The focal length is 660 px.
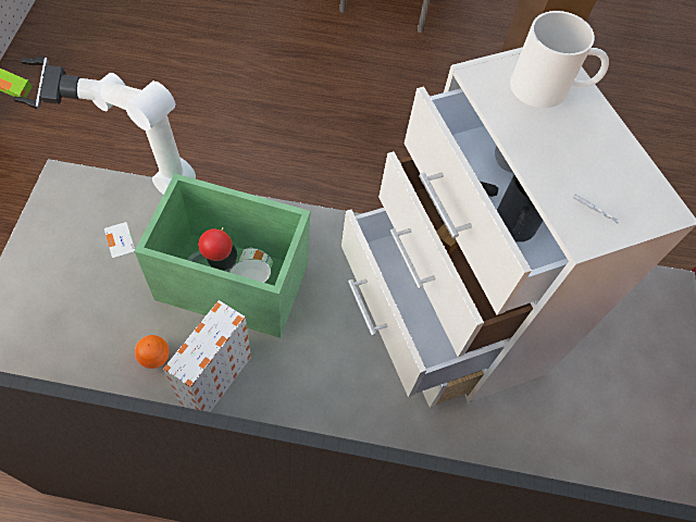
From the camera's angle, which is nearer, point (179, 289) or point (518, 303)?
point (518, 303)

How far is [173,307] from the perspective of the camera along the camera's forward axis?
147.4cm

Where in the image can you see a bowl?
(251, 270)

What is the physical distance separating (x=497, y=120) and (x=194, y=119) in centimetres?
199.5

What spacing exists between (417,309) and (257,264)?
1.198 feet

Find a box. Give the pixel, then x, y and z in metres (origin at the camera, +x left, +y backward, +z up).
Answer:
[210, 359], at (0.250, -1.198, -0.179)

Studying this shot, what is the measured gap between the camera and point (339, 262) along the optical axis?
156.2 centimetres

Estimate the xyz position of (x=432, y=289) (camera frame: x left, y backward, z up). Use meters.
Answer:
(-0.145, -1.154, -0.050)

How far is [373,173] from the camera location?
2687 millimetres

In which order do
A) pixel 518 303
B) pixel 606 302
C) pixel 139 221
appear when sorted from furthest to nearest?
pixel 139 221, pixel 606 302, pixel 518 303

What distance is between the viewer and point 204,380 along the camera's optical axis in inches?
48.20

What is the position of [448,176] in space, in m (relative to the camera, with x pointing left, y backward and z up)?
(-0.154, -1.027, 0.129)

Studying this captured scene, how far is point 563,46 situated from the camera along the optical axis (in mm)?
1015

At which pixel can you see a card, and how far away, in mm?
(119, 239), 1546 mm

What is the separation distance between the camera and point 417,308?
52.64 inches

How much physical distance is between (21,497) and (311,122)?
1.753 metres

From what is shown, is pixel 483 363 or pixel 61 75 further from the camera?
pixel 61 75

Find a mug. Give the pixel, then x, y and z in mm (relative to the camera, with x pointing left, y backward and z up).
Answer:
[550,69], at (-287, -955, 272)

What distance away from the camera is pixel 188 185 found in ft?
4.541

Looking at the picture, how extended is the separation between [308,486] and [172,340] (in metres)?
0.469

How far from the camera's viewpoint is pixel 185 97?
2.813m
